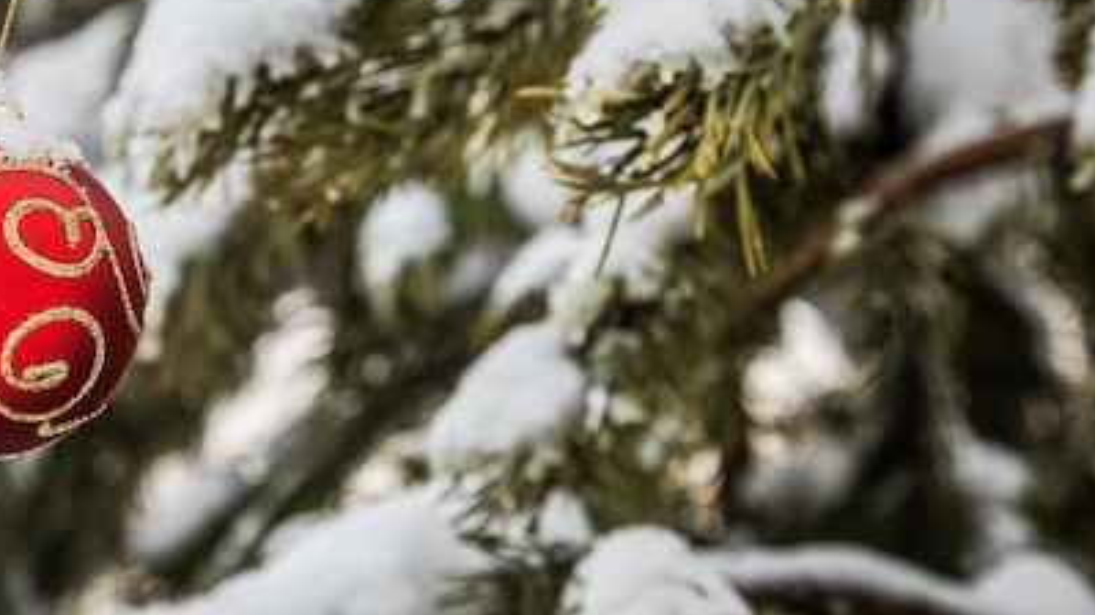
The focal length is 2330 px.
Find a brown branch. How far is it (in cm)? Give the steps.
Pixel: (890, 201)
Edge pixels: (717, 330), (1066, 116)
Size in pixels = sqrt((1066 - 717)^2 + (330 - 116)^2) = 409 px
Actual size: about 12.6 cm
Distance from the camera = focal length * actual size / size in pixels = 2330 * 12.6 / 409 = 71.8 cm
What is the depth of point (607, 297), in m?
0.61
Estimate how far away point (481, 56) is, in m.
0.59
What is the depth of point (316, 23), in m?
0.56
